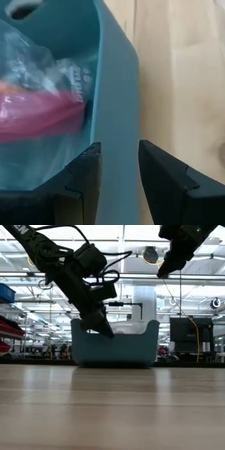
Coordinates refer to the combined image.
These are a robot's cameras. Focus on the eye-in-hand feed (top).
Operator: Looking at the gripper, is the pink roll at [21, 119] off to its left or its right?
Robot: left
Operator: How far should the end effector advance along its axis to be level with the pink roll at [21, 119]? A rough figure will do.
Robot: 3 inches
